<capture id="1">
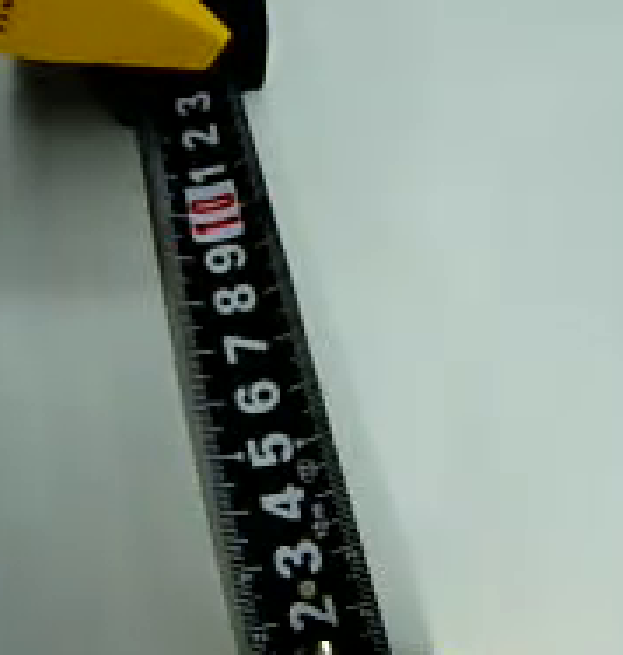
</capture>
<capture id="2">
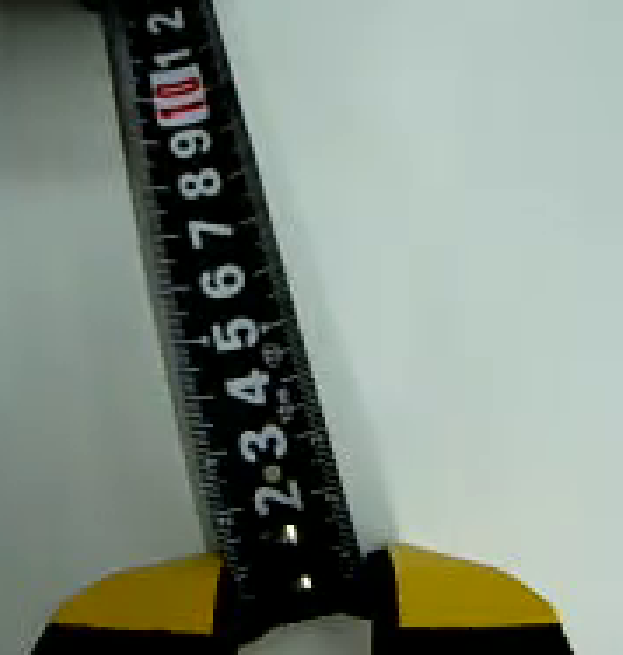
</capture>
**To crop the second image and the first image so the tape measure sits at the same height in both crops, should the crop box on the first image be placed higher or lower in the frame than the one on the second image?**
lower

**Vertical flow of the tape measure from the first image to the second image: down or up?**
up

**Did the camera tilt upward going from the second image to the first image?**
yes

